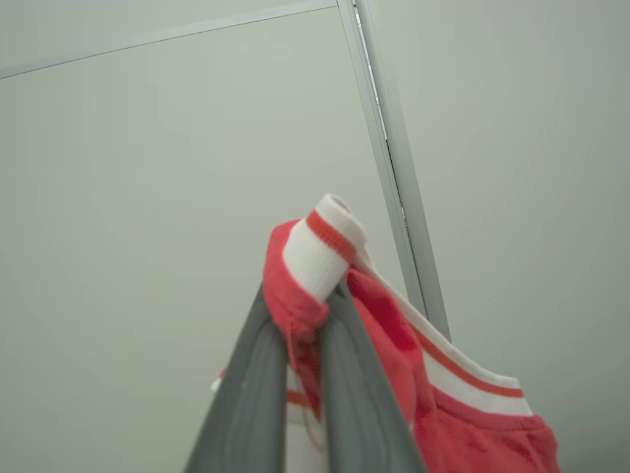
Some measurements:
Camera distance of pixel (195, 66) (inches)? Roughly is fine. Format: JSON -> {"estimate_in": 19}
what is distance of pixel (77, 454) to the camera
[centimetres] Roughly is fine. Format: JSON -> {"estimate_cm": 50}
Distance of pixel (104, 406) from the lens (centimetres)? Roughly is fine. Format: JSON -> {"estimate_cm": 49}
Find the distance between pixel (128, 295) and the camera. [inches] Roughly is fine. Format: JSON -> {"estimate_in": 19}
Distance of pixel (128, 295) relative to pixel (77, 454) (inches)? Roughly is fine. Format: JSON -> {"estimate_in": 11}
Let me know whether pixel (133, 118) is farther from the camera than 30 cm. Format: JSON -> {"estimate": true}
